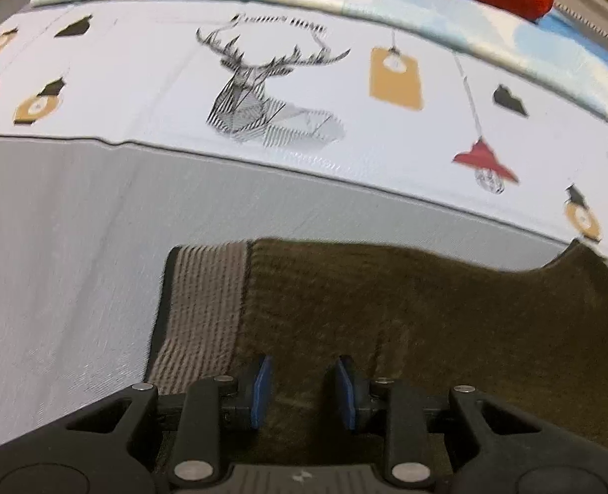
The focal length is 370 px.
the grey sheet at pixel (41, 249) camera range - 23.0 centimeters.
camera depth of the spot at pixel (372, 124) - 33.8 centimeters.
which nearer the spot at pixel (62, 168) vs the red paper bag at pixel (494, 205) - Not found.
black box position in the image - Black box not found.
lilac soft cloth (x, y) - Lilac soft cloth not found.
